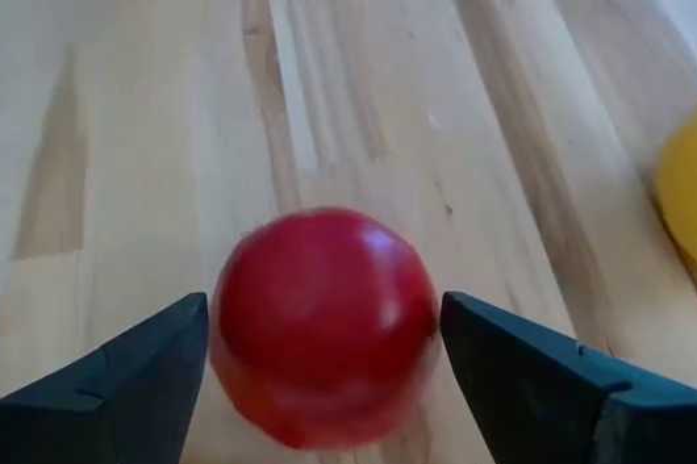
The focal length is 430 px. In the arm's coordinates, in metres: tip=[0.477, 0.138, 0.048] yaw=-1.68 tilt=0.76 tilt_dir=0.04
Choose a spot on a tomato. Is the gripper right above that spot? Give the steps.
Tomato: at (322, 322)
Going straight down, the gripper lands at: (333, 310)
Gap right in the picture: about -0.002 m
Gap up in the picture: about -0.003 m
Picture right, in the arm's axes = (cos(yaw), sin(yaw)) = (cos(-1.68), sin(-1.68)) = (-0.109, -0.994)
Picture up, in the arm's axes = (-sin(yaw), cos(yaw)) = (0.994, -0.109)
Move = gap right * picture right + gap up * picture up = -0.002 * (-0.109, -0.994) + (-0.003) * (0.994, -0.109) = (-0.003, 0.002) m
Goal = tip + move = (0.477, 0.138) + (-0.003, 0.002) = (0.474, 0.140) m
Distance to move = sqrt((-0.003)^2 + 0.002^2) = 0.004 m
Lined up (within 0.02 m)? 0.004 < 0.02, so yes
